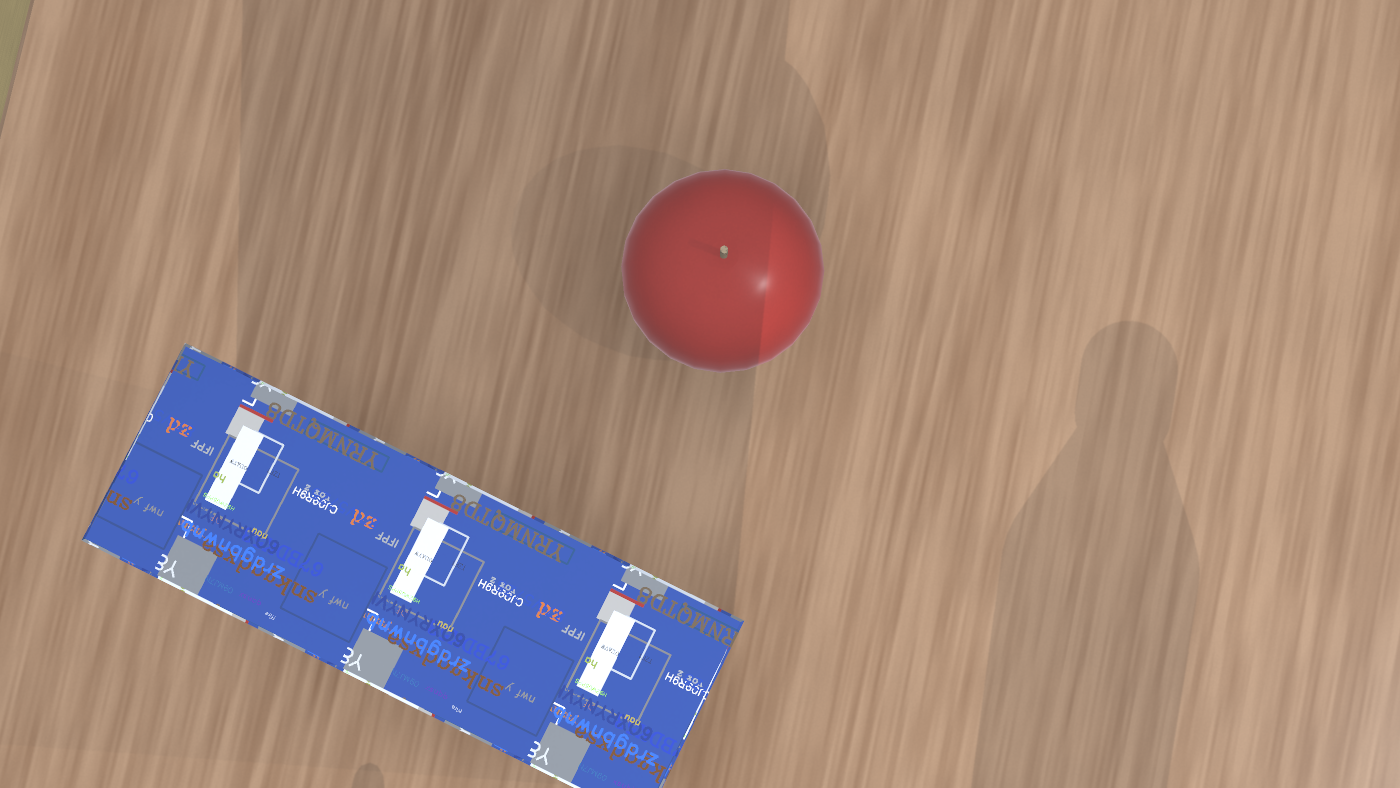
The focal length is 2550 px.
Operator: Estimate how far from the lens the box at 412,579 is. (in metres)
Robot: 0.66 m
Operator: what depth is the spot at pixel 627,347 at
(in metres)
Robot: 0.89 m
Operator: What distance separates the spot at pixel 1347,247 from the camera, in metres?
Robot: 0.89 m
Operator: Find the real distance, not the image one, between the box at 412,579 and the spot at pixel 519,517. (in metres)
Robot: 0.03 m
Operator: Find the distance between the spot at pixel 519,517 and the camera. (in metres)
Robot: 0.66 m
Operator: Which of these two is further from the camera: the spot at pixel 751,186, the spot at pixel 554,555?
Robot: the spot at pixel 751,186
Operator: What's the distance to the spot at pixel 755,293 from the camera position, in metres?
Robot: 0.83 m
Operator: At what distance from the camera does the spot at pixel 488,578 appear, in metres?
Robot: 0.66 m
